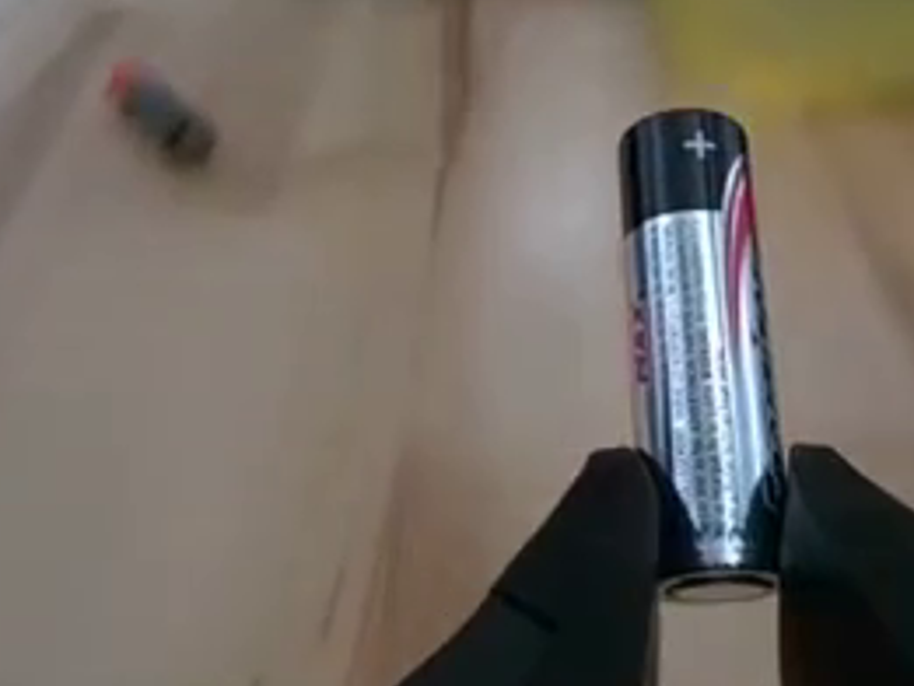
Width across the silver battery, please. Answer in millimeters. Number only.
12
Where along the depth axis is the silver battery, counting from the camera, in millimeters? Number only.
99
